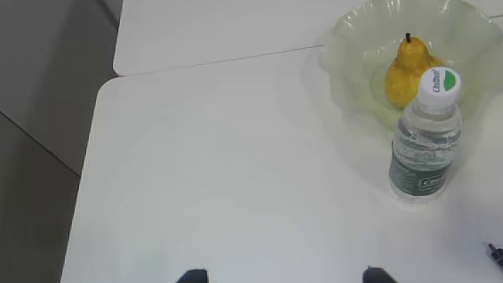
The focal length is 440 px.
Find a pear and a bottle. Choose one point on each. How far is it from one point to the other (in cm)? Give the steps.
Pear: pixel (413, 60), depth ≈ 49.6 cm
Bottle: pixel (427, 133), depth ≈ 38.6 cm
Gap across the image ≈ 9.7 cm
Depth gap = 49.6 - 38.6 = 11.0 cm
Straight-line distance = √(gap across the image² + depth gap²) = √(9.7² + 11.0²) = 14.7 cm
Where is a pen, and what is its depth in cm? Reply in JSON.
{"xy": [502, 256], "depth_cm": 44.3}
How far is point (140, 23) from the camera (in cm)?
72.7
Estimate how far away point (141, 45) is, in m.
0.70
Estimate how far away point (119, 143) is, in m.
0.61
